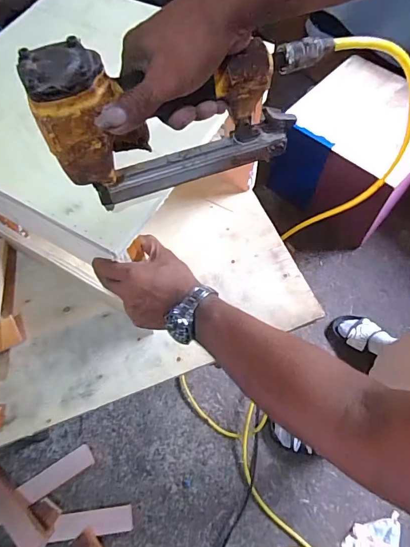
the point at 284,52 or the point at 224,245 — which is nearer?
the point at 284,52

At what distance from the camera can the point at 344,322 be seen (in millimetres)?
1253

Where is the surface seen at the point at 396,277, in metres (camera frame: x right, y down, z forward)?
(0.649, 0.014, 1.348)

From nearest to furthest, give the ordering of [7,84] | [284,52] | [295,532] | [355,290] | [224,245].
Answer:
[284,52], [7,84], [224,245], [295,532], [355,290]

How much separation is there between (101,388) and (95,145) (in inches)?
19.33

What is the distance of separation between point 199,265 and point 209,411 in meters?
0.567

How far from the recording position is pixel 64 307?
753mm

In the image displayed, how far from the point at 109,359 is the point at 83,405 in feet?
0.296

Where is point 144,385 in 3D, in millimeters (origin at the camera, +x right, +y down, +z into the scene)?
(-110, 201, 683)

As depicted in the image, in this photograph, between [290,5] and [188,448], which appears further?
[188,448]

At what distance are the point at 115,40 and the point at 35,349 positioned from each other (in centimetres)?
56.1

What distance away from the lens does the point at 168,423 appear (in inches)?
44.95

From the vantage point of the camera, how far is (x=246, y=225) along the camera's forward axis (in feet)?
2.691

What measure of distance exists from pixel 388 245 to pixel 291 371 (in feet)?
3.985

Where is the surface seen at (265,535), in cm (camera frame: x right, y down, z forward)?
(15.8, 69.1, 101.4)

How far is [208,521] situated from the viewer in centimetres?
103.3

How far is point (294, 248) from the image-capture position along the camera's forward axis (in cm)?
140.1

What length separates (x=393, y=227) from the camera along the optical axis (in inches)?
56.42

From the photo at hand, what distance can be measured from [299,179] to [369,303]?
0.478m

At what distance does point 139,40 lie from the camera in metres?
0.290

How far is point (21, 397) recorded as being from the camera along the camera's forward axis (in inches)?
26.51

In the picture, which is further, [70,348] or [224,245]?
[224,245]

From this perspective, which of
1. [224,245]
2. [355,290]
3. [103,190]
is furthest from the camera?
[355,290]
